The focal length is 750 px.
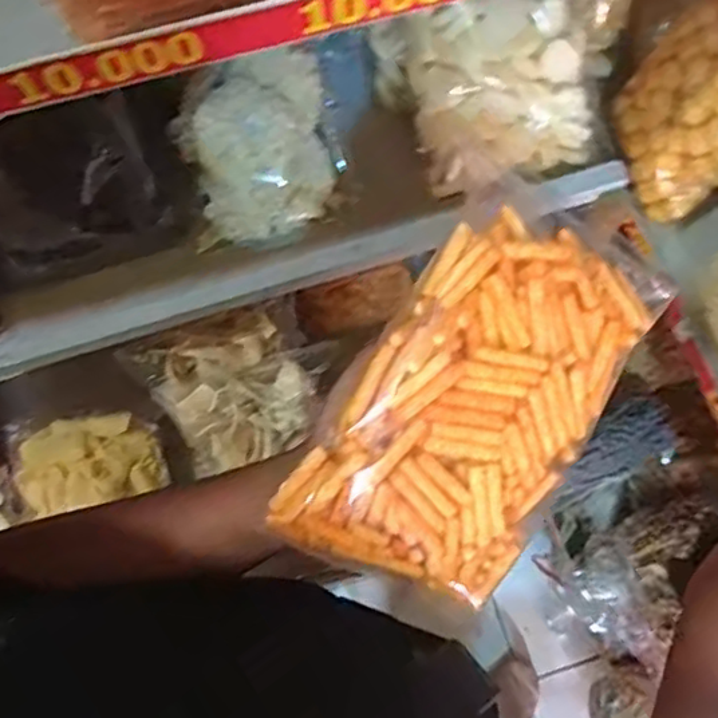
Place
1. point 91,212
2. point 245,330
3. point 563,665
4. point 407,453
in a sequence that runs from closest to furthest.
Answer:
point 407,453 → point 91,212 → point 245,330 → point 563,665

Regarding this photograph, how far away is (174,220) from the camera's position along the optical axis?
69.0 cm

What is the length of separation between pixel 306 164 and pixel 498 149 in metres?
0.171

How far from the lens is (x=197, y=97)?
632mm

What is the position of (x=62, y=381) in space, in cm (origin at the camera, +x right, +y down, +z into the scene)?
(-36.7, 2.7, 92.5)

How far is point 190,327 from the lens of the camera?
2.560 ft

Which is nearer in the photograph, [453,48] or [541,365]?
[541,365]

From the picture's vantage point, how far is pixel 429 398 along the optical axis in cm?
41.1

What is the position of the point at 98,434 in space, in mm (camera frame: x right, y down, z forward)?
(-296, 86, 848)

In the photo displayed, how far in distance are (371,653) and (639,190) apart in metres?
0.468

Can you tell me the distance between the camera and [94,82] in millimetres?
361

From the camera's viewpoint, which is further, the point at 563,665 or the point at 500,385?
the point at 563,665

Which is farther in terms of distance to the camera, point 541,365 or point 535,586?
point 535,586

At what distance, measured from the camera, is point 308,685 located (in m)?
0.594

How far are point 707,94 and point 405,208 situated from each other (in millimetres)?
263

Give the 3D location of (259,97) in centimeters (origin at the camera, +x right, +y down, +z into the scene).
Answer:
(-8.5, -22.3, 63.7)

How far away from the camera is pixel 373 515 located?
0.419m

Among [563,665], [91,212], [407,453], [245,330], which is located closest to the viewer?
[407,453]

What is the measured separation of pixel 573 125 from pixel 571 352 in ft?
1.031

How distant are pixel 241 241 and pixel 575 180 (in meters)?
0.312

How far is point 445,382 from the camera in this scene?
40.9 centimetres

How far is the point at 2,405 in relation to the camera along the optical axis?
36.23 inches

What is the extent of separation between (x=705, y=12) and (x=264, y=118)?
362 mm
